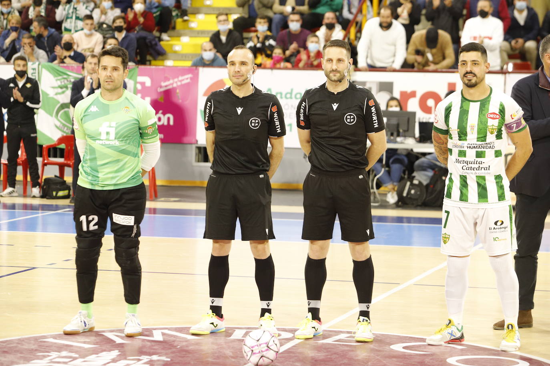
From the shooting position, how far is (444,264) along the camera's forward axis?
29.9 feet

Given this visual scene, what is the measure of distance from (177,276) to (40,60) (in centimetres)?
1175

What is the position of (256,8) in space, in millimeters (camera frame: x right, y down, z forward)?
(-479, -4489, 19469)

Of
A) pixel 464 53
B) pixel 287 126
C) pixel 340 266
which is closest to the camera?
pixel 464 53

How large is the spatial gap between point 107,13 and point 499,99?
1538cm

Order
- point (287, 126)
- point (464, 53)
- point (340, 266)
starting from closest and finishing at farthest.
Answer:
point (464, 53), point (340, 266), point (287, 126)

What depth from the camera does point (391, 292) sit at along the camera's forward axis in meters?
7.59

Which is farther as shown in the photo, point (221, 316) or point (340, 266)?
point (340, 266)

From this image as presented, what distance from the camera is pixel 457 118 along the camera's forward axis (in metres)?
5.66

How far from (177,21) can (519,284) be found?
53.9 ft

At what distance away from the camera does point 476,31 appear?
16.5m

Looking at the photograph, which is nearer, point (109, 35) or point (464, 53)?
point (464, 53)

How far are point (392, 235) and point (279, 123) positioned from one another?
18.7ft

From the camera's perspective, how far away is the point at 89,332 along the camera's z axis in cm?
589

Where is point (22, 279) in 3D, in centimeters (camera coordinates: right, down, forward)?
(-263, 100, 789)

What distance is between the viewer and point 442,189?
14570mm

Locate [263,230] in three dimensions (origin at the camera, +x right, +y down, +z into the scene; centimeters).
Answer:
(-9, 38, 593)

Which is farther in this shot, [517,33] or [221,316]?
[517,33]

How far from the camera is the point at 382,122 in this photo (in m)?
5.91

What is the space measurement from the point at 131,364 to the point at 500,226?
281 centimetres

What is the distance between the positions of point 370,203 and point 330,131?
0.66m

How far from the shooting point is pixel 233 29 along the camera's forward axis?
63.6 feet

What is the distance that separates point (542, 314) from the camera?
22.3ft
